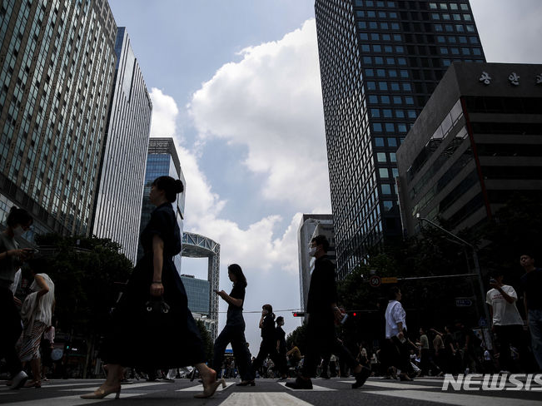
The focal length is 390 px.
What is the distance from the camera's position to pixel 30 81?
4026cm

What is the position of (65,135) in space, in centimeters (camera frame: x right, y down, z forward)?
(-2660, -878, 4971)

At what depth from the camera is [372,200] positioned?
70432mm

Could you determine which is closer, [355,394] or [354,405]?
[354,405]

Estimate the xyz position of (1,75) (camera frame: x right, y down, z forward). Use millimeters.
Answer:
(-24350, -11538, 34641)

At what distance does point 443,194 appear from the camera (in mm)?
44035

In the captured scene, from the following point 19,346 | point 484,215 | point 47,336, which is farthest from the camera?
point 484,215

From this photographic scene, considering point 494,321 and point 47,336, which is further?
point 47,336

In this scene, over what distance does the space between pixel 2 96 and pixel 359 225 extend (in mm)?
62138

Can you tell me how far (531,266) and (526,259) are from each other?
12 cm

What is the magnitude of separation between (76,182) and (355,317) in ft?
141

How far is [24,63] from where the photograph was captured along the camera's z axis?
38916mm

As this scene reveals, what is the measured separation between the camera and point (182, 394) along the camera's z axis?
386cm

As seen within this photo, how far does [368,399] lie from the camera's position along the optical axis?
272cm

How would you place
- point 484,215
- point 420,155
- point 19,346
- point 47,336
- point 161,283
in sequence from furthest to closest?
point 420,155, point 484,215, point 47,336, point 19,346, point 161,283

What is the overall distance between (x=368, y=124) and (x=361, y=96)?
7.87 m

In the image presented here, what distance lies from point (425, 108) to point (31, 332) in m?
53.0

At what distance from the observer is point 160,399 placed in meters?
3.04

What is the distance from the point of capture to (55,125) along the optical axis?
46.6 meters

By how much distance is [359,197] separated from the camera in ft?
260

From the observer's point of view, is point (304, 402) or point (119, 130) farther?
point (119, 130)

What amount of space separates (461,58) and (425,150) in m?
42.5

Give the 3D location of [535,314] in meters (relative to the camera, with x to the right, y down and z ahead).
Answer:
(3.86, 1.62, 5.67)
